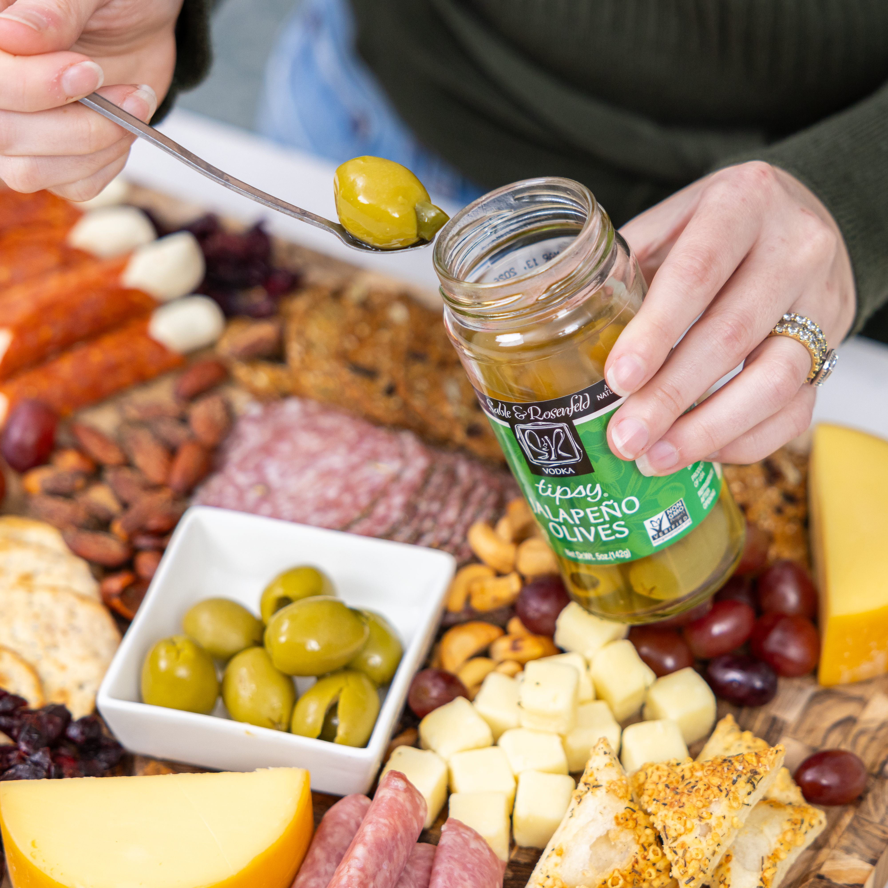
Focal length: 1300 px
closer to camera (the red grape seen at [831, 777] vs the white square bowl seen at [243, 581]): The red grape
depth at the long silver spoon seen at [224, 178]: 0.361 metres
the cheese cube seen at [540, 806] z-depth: 0.398 metres
